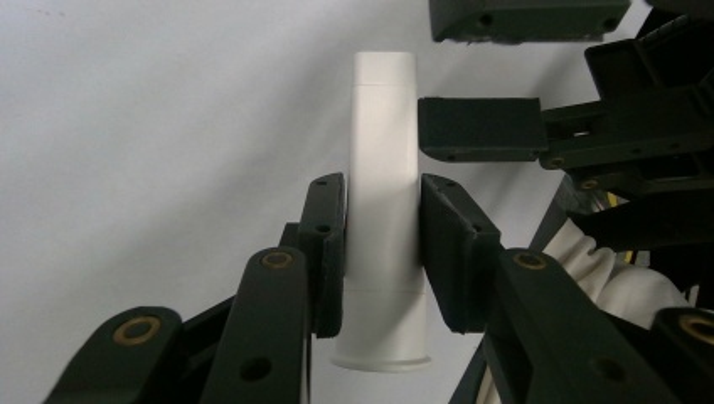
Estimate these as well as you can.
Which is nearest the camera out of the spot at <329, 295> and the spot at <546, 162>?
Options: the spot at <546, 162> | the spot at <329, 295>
the spot at <329, 295>
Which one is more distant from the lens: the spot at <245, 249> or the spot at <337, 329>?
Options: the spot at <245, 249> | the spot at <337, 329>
the spot at <245, 249>
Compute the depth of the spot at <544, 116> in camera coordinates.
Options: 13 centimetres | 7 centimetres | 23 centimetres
13 centimetres
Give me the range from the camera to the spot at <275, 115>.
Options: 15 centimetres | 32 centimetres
15 centimetres
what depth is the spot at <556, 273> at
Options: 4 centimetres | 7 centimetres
7 centimetres
